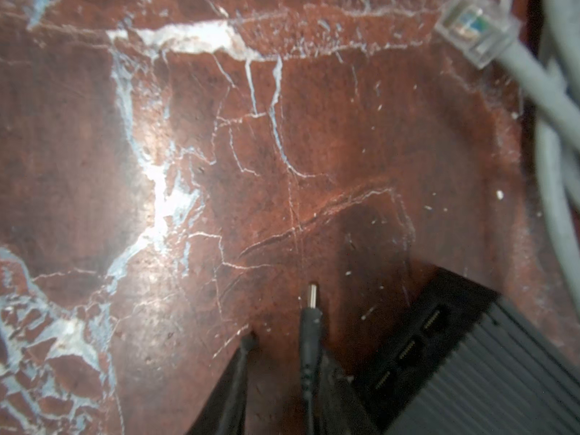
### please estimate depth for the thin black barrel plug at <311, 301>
Maybe 10.0 cm.

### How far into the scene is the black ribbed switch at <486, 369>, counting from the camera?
Its depth is about 8.2 cm.

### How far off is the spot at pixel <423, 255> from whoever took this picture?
Looks like 10.5 cm.

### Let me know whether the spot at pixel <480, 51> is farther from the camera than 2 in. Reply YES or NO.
YES

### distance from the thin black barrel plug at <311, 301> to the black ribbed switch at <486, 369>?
I get 6.0 cm.

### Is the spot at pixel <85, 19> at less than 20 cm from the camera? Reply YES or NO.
YES

